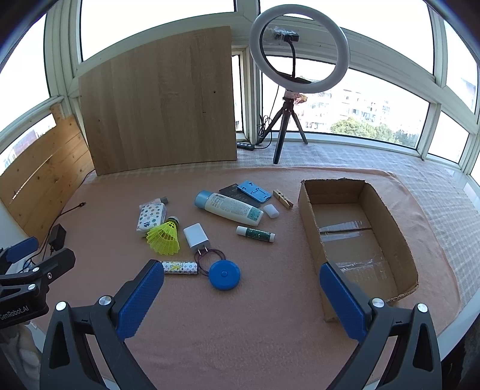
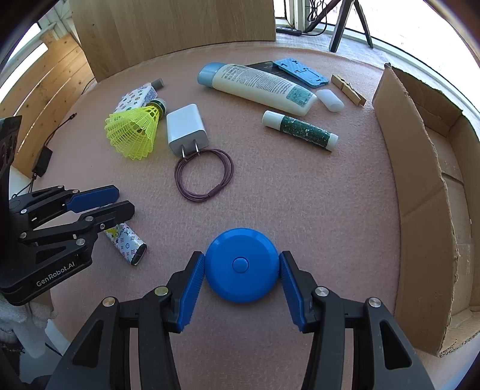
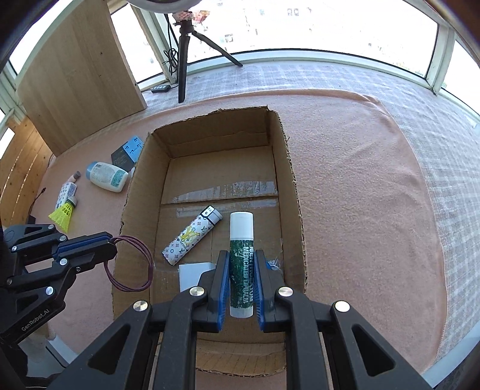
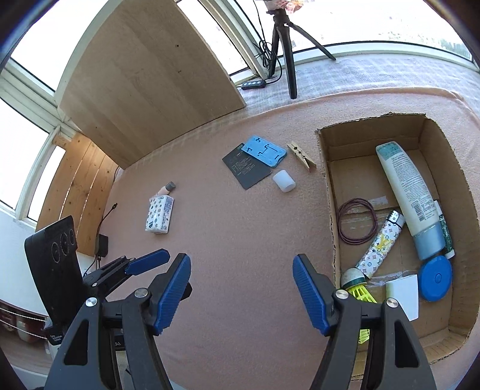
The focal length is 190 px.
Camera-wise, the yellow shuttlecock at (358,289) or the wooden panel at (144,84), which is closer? Closer: the yellow shuttlecock
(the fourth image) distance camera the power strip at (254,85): That's 38.2 centimeters.
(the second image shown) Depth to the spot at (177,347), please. The camera is 10.9 centimeters from the spot at (177,347).
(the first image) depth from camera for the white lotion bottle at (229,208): About 36.0 centimeters from the camera.
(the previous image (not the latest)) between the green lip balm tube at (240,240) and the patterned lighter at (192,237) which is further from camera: It would be the patterned lighter.
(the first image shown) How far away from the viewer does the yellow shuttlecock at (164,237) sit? Its depth is about 30.4 centimeters.
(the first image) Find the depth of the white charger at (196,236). I'd say 31.9 centimeters.
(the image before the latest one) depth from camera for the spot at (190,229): Roughly 20.1 centimeters.
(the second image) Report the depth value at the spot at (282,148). The depth is 15.4 centimeters.
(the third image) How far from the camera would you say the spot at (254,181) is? Its depth is about 22.2 centimeters.
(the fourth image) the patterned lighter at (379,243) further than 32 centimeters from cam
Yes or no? no
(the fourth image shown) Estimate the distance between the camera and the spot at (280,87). 34.7 centimeters or so.
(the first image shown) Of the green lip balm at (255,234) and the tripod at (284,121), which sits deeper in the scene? That's the tripod.
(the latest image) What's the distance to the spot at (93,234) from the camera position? It's roughly 54.5 centimeters from the lens.
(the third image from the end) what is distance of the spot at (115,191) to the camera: 15.9 centimeters or so.
